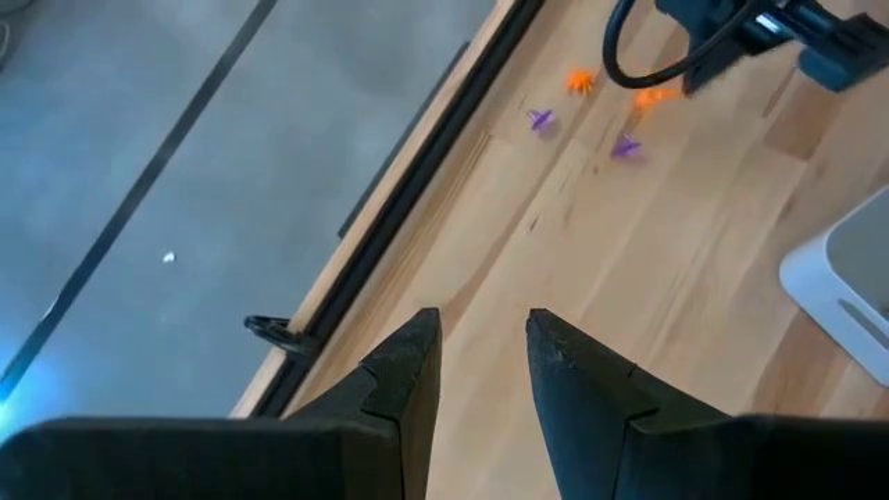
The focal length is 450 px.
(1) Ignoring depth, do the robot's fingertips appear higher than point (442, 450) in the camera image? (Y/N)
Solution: Y.
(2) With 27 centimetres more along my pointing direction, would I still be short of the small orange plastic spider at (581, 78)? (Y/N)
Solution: Y.
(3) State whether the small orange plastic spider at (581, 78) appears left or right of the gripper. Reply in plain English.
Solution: I'd say right.
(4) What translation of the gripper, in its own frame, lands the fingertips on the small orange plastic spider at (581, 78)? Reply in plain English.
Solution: Move 11.4 centimetres to the right, 6.6 centimetres up and 35.6 centimetres forward.
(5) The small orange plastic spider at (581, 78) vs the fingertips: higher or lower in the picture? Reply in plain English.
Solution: In the picture, the small orange plastic spider at (581, 78) appears higher than the fingertips.
